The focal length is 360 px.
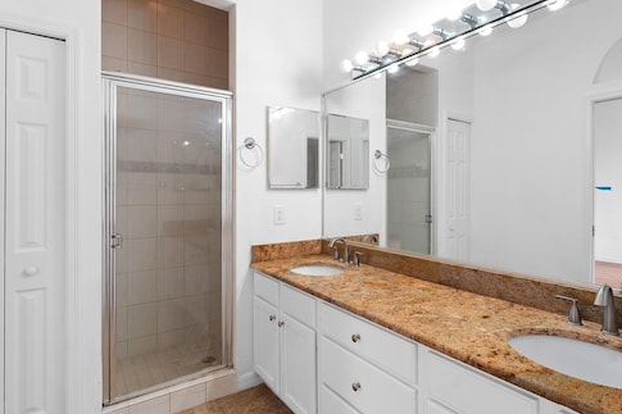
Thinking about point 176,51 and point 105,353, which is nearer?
point 105,353

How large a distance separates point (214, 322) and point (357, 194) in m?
1.25

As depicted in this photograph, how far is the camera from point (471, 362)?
100 cm

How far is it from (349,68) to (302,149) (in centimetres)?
63

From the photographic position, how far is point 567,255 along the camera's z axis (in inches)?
52.7

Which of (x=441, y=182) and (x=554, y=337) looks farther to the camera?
(x=441, y=182)

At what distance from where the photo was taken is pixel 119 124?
2060 mm

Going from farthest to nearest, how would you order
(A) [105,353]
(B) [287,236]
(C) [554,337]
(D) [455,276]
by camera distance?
(B) [287,236] → (A) [105,353] → (D) [455,276] → (C) [554,337]

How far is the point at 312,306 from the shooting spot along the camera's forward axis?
5.72 ft

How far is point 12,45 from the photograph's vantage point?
68.5 inches

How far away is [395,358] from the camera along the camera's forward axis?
1.28 metres

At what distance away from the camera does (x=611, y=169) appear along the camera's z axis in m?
1.23

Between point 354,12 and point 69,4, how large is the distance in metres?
1.60

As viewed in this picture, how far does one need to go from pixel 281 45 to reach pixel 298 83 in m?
0.27

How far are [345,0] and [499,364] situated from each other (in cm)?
236

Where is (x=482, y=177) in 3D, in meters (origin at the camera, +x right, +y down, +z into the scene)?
(0.79, -0.14, 1.62)

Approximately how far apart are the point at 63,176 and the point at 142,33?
56.1 inches

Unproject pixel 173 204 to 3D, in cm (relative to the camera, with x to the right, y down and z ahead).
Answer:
(-85, -2, 232)

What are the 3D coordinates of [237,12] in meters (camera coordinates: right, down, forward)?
(-0.46, -1.25, 2.31)

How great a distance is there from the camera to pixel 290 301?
1.93 meters

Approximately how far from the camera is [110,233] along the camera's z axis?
2046 mm

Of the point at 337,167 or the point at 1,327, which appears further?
the point at 337,167

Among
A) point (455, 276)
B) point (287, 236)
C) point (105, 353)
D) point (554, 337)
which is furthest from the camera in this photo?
point (287, 236)
